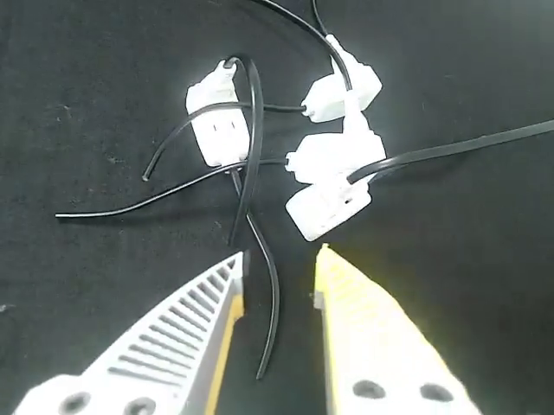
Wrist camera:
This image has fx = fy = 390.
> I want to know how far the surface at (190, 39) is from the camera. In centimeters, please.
27.4 cm.
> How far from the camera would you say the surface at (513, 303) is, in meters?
0.276 m.
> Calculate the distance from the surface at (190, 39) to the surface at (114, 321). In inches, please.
7.5 in.
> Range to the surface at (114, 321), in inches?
8.2 in.
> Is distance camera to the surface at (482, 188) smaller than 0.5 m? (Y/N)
Y.
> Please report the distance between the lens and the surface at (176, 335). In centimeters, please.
9.0 cm.
